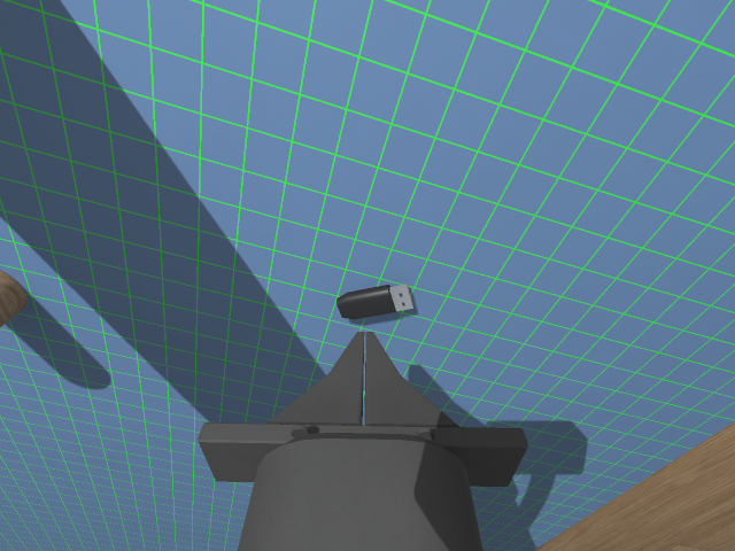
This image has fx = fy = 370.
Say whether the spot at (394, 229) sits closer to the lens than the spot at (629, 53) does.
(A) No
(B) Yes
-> A
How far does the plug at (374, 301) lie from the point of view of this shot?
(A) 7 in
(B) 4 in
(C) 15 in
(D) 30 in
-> A
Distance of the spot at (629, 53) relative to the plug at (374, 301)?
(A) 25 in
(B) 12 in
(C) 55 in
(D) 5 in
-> D
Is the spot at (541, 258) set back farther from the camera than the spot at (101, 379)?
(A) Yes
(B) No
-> B
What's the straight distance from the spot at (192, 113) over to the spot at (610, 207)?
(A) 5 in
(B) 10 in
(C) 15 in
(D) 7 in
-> D
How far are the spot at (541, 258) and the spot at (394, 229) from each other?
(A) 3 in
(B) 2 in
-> A
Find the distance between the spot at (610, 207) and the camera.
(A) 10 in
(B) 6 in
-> B
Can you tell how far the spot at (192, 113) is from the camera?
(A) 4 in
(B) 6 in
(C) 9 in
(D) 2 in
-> B
